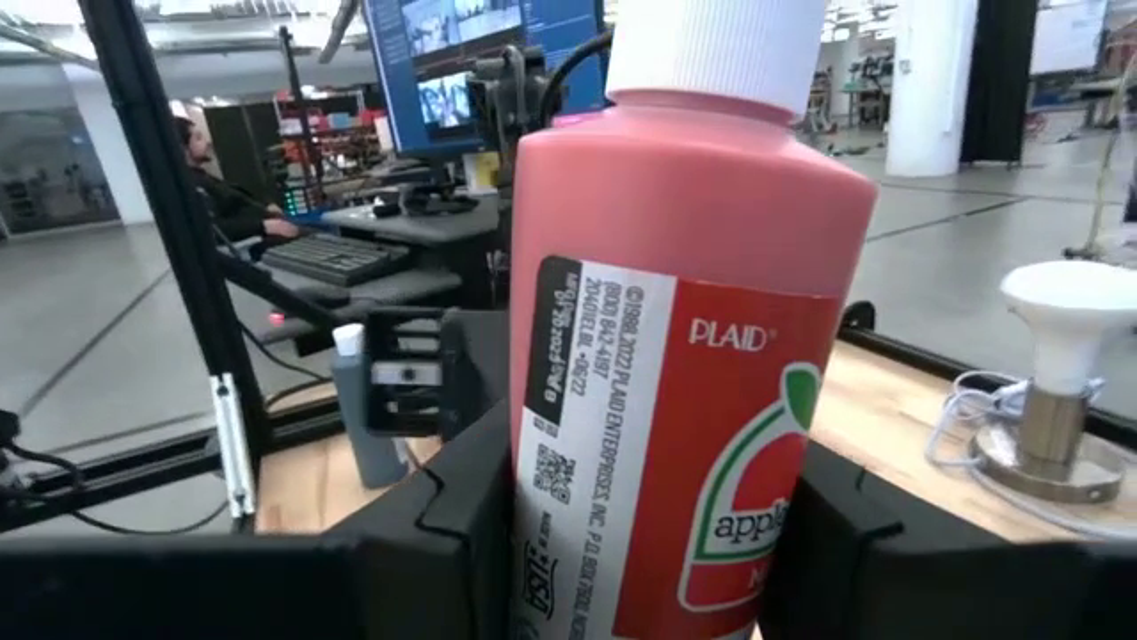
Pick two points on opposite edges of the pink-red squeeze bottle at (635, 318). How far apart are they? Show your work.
Real span ≈ 4.3 cm
Opposite edges: (512, 317), (837, 320)
Span in the image = √((837 - 512)² + (320 - 317)²) = 325 px
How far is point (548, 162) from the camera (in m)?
0.072
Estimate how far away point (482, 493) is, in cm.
6.8
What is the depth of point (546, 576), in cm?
7.9
